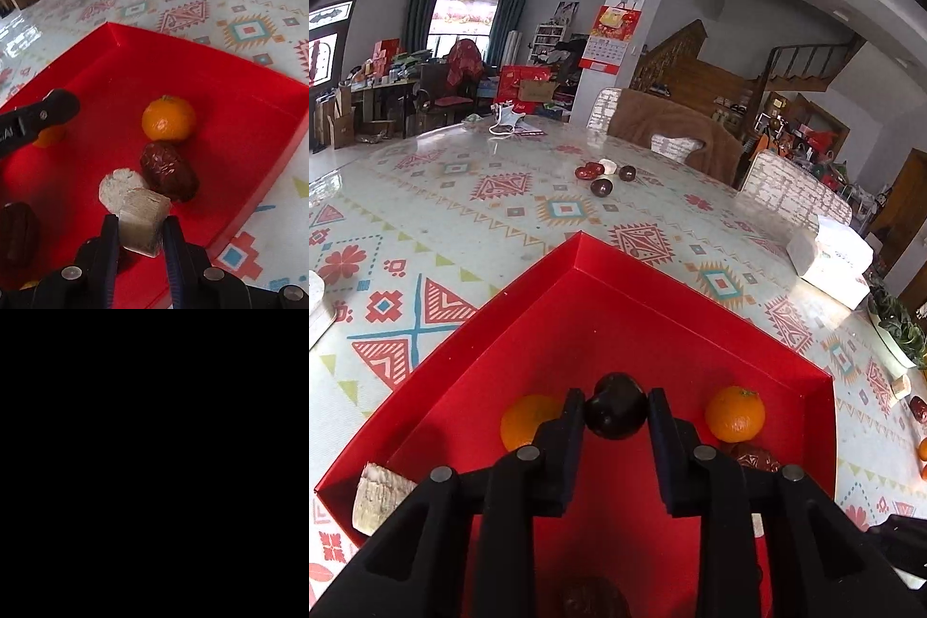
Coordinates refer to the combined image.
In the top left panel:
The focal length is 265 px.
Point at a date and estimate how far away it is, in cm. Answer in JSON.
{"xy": [169, 172], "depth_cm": 15.0}
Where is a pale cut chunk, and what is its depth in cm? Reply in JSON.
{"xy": [144, 222], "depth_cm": 11.2}
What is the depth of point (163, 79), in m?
0.233
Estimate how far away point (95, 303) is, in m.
0.070
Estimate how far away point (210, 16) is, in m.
0.282
